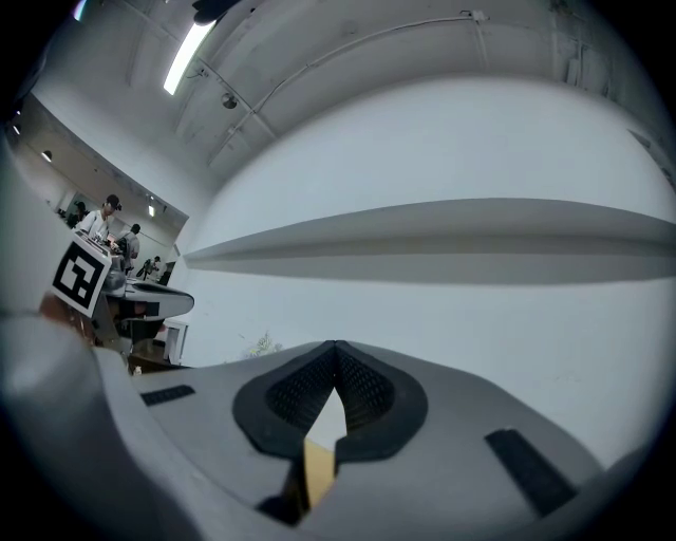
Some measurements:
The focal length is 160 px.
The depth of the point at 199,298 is 1203 millimeters.
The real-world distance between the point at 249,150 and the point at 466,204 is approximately 2692 millimeters.
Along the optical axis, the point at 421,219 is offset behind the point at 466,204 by 94 millimeters.
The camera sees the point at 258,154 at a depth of 1662 millimeters.
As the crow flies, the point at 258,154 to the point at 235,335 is 2058 millimeters.
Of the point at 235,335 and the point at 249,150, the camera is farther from the point at 249,150.
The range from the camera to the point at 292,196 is 664 millimeters.
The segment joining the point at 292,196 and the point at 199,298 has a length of 1374 millimeters.
